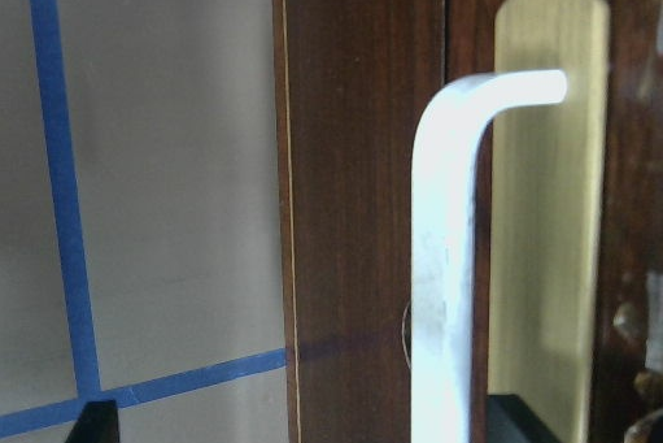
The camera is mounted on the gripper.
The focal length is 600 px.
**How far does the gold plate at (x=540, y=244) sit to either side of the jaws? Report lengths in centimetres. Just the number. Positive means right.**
5.6

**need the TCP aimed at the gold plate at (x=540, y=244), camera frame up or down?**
up

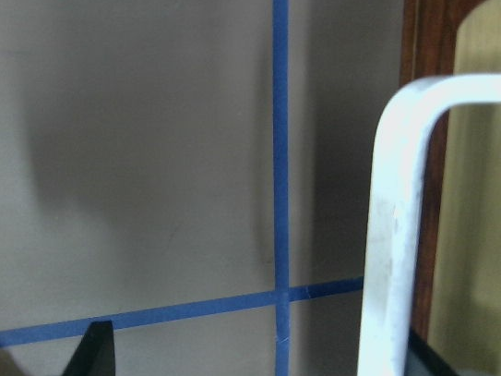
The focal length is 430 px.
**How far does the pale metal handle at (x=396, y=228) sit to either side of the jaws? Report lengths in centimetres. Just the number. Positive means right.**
4.7

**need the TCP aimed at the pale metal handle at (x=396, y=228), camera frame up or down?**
up

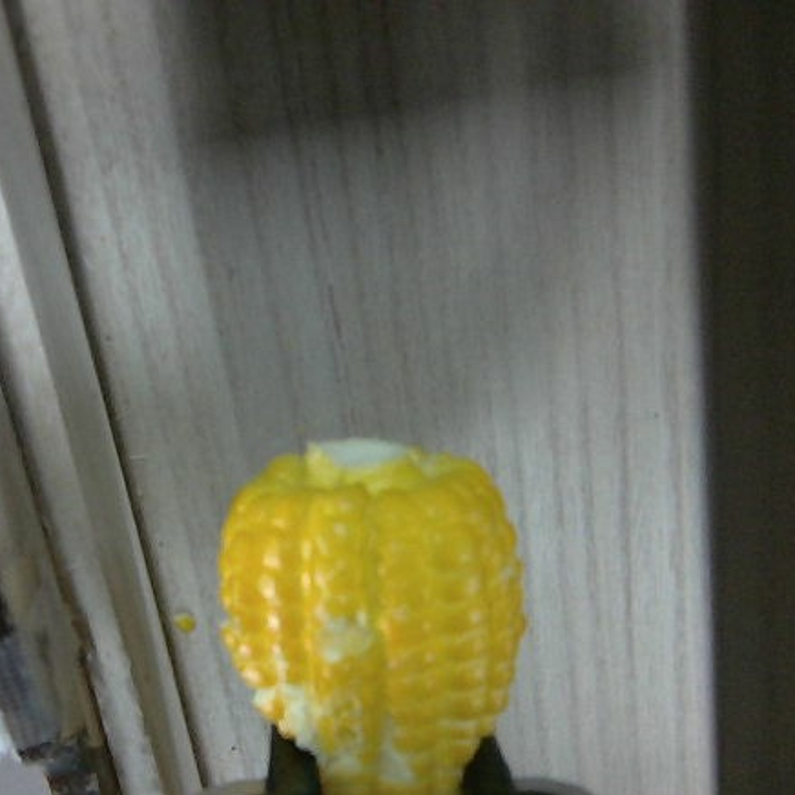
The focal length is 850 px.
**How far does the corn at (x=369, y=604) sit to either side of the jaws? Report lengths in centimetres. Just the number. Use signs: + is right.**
-0.3

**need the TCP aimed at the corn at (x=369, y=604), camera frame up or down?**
up

